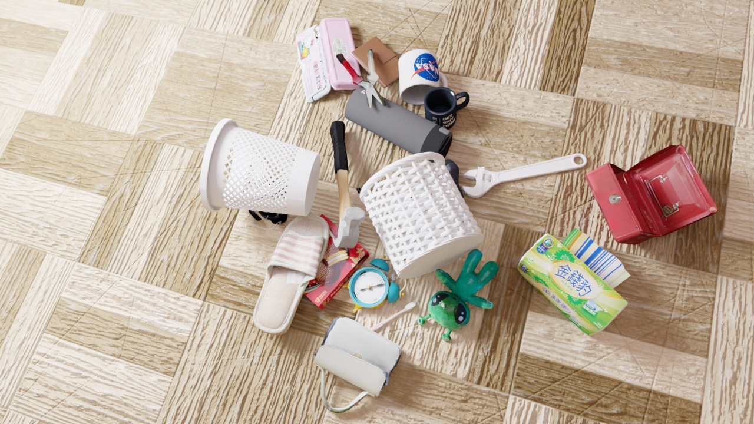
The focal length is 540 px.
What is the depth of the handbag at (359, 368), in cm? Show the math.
Edges: (371, 329), (329, 410)
True span parallel to the image plane ≈ 17.7 cm
Apparent span = √((371 − 329)² + (410 − 329)²) = 91 px
Depth = focal length × true span / apparent span = 540 × 17.7 / 91 = 105.0 cm
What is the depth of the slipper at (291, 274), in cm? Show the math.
Edges: (317, 215), (263, 331)
True span parallel to the image plane ≈ 26.1 cm
Apparent span = √((317 − 263)² + (331 − 215)²) = 128 px
Depth = focal length × true span / apparent span = 540 × 26.1 / 128 = 110.1 cm
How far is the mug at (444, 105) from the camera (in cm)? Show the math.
Edges: (464, 91), (445, 128)
True span parallel to the image plane ≈ 9.3 cm
Apparent span = √((464 − 445)² + (128 − 91)²) = 42 px
Depth = focal length × true span / apparent span = 540 × 9.3 / 42 = 119.6 cm
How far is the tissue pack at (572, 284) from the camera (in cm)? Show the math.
Edges: (529, 248), (610, 322)
True span parallel to the image plane ≈ 21.2 cm
Apparent span = √((610 − 529)² + (322 − 248)²) = 110 px
Depth = focal length × true span / apparent span = 540 × 21.2 / 110 = 104.1 cm
